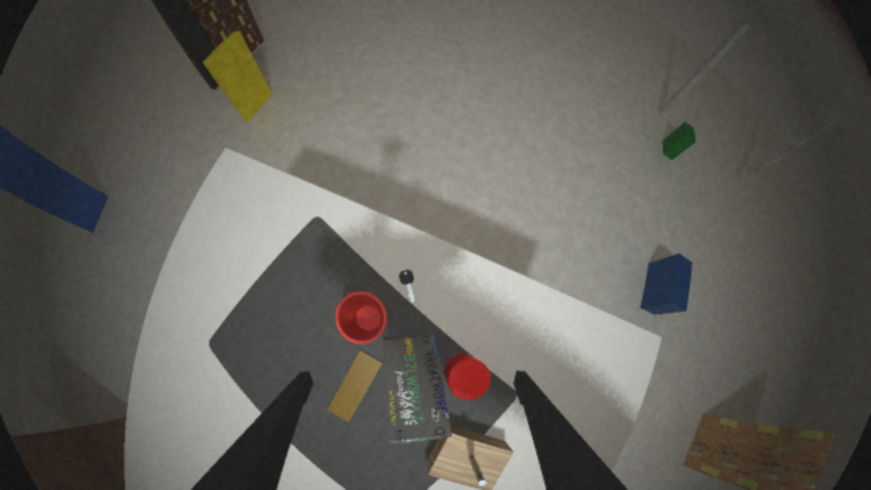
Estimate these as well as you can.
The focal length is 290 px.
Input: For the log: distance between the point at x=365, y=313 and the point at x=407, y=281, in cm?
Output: About 7 cm
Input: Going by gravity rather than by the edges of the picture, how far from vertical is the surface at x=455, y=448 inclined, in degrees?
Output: About 90°
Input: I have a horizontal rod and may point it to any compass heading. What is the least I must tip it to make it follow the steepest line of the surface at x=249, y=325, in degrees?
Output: About 0°
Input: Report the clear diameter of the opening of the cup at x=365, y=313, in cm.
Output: About 5 cm
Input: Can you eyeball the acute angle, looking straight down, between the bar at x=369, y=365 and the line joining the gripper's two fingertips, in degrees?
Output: About 60°
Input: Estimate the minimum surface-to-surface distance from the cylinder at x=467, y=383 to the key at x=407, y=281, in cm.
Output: About 9 cm
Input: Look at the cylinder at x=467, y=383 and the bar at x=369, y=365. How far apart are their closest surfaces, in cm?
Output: About 8 cm
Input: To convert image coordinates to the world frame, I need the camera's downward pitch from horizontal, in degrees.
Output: About 75°
